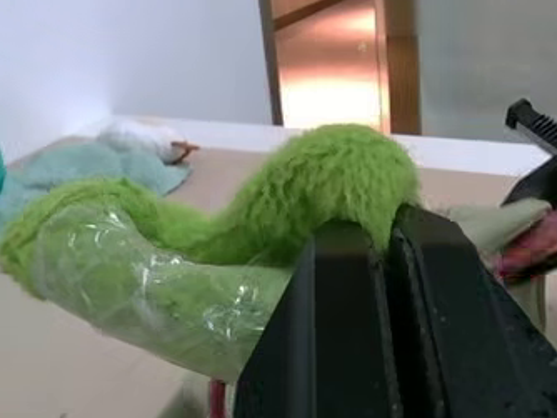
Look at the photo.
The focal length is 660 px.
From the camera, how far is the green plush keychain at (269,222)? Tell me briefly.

Roughly 4.3 inches from the viewpoint.

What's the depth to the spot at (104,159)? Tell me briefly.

26.2 inches, roughly.

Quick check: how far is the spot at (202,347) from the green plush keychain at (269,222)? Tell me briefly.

Approximately 1.0 inches.

